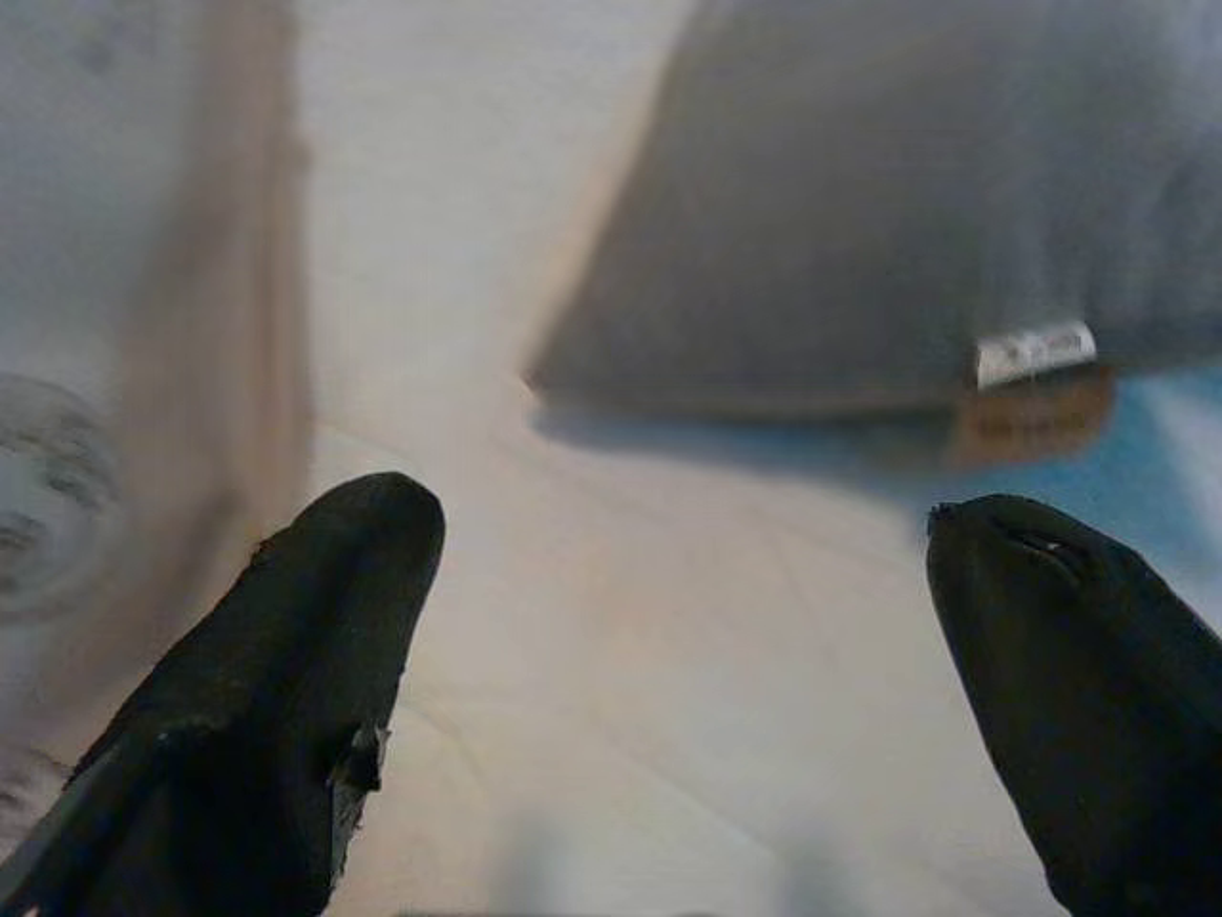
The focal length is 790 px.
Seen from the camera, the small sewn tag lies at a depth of 0.227 m.
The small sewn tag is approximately 0.014 m in width.
